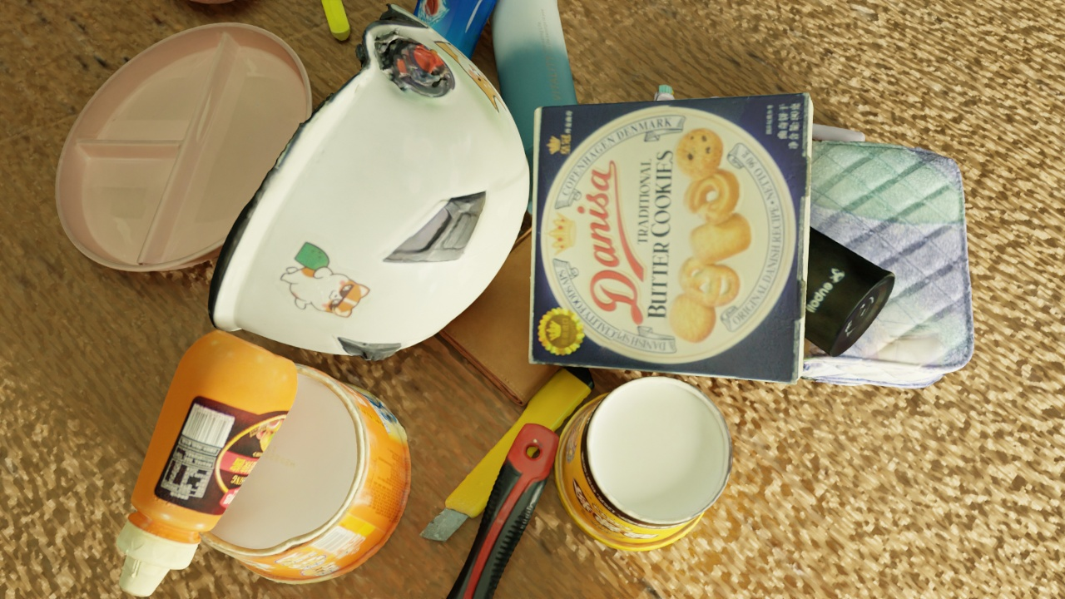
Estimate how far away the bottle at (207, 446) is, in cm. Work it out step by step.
Edges: (255, 344), (130, 594)
Physical span ≈ 15.9 cm
Span in pixels = √((255 - 130)² + (594 - 344)²) = 280 px
Focal length ≈ 760 px
Depth = focal length × physical span / span in pixels = 760 × 15.9 / 280 = 43.2 cm
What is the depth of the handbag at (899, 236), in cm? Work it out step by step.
Edges: (888, 144), (888, 387)
Physical span ≈ 19.3 cm
Span in pixels = 387 - 144 = 243 px
Depth = focal length × physical span / span in pixels = 760 × 19.3 / 243 = 60.4 cm
